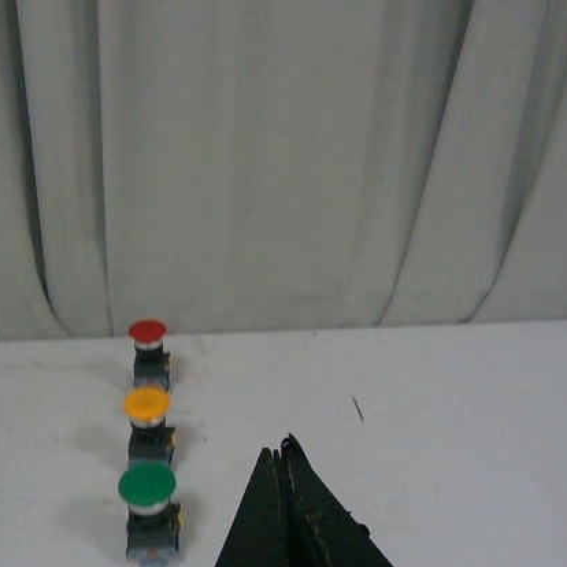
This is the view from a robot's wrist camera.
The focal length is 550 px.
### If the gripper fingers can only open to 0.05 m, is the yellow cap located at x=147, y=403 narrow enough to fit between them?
yes

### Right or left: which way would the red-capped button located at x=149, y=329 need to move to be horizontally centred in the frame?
right

